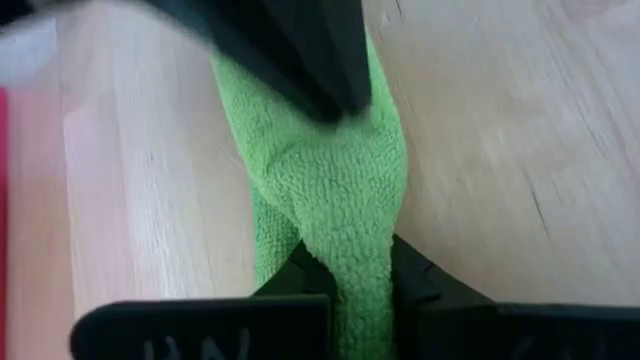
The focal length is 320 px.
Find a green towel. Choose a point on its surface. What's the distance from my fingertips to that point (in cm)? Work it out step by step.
Where the fingertips would meet: at (352, 239), depth ≈ 11.0 cm
Green towel: at (327, 175), depth ≈ 8.9 cm
Ahead = object depth − fingertip depth = 8.9 − 11.0 = -2.1 cm
Right of the fingertips ≈ -0.9 cm
Down from the fingertips ≈ -2.1 cm
Straight-line distance = √(ahead² + right² + down²) = √((-2.1)² + (-0.9)² + (-2.1)²) = 3.1 cm
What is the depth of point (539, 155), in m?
0.084
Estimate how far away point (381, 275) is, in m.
0.072
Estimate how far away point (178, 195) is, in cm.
13.1
